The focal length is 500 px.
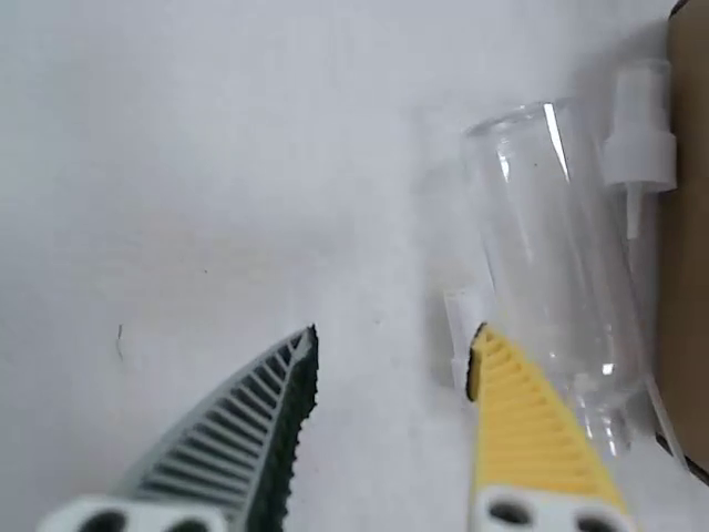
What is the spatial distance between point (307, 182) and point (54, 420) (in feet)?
0.482

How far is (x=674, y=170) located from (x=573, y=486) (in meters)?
0.143

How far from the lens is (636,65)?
0.197m

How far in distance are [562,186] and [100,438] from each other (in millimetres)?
213

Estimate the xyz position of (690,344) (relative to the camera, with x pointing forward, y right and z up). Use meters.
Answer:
(0.165, 0.113, -0.027)

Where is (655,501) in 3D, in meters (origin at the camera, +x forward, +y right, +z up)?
(0.190, 0.117, -0.090)

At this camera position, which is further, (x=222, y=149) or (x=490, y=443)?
(x=222, y=149)

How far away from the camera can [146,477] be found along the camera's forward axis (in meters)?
0.085

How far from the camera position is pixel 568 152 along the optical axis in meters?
0.196

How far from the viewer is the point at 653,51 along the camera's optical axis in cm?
19.8

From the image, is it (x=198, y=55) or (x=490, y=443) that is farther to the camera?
(x=198, y=55)

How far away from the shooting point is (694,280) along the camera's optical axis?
0.165 m

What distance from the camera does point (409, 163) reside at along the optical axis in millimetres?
203

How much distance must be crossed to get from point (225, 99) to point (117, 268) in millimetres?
85

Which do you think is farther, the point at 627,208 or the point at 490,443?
the point at 627,208

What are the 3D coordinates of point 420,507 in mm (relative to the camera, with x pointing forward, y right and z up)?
(198, 29, -96)

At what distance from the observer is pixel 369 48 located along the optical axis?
0.207 m

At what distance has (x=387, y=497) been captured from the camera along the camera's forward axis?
200 millimetres

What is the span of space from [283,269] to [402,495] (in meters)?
0.101

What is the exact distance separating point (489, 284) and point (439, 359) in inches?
1.41

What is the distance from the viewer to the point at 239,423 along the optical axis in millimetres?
97
